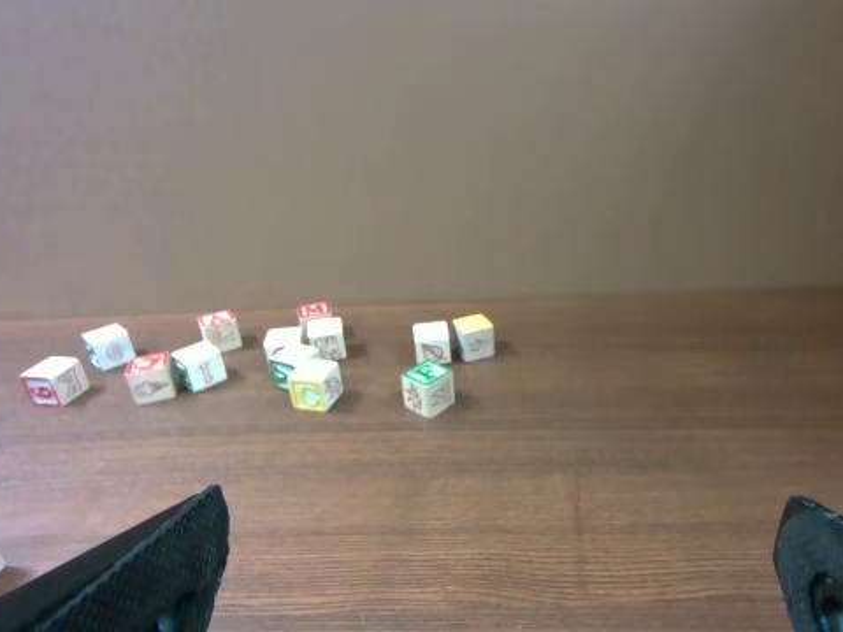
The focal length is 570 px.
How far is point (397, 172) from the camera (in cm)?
57.9
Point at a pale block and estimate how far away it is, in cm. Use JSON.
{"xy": [108, 341], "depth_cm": 51.2}
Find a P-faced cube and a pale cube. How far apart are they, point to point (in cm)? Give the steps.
P-faced cube: pixel (57, 383), depth ≈ 46.1 cm
Pale cube: pixel (150, 378), depth ≈ 46.2 cm
Difference across the image ≈ 7.6 cm
Depth difference = 46.2 - 46.1 = 0.1 cm
Total distance = sqrt(difference across the image^2 + depth difference^2) = sqrt(7.6^2 + 0.1^2) = 7.6 cm
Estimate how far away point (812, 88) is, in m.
0.557
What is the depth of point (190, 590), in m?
0.084
